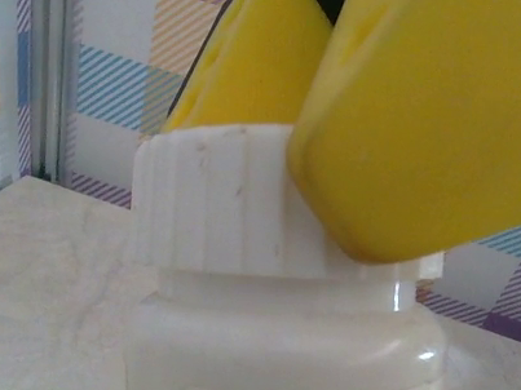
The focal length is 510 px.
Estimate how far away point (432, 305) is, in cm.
70.7
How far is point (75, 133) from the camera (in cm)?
68.4
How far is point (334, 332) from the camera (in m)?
0.049
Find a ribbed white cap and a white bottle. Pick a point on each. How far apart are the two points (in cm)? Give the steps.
Ribbed white cap: pixel (219, 208), depth: about 5.0 cm
White bottle: pixel (285, 359), depth: about 4.8 cm
Gap in the image plane: about 1.6 cm
Depth gap = 5.0 - 4.8 = 0.2 cm
Total distance = sqrt(gap in the image plane^2 + depth gap^2) = sqrt(1.6^2 + 0.2^2) = 1.6 cm
